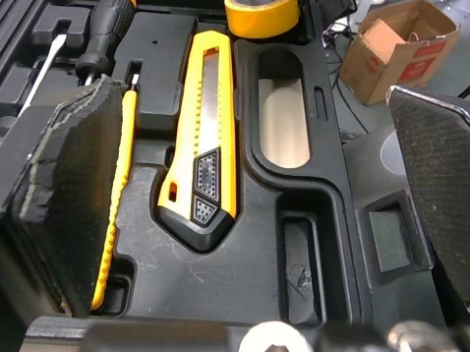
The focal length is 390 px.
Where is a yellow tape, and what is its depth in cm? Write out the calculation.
Location: (257, 17)
Edge pixels: (227, 14), (297, 5)
Apparent size = sqrt((297 - 227)^2 + (14 - 5)^2) = 71 px
Actual size ≈ 4.3 cm
Distance from the camera = focal length * actual size / apparent size = 390 * 4.3 / 71 = 23.6 cm
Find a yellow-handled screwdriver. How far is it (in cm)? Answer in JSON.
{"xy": [112, 14], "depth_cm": 24.2}
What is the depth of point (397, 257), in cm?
16.0
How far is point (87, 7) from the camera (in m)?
0.265
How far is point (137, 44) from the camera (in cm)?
23.2
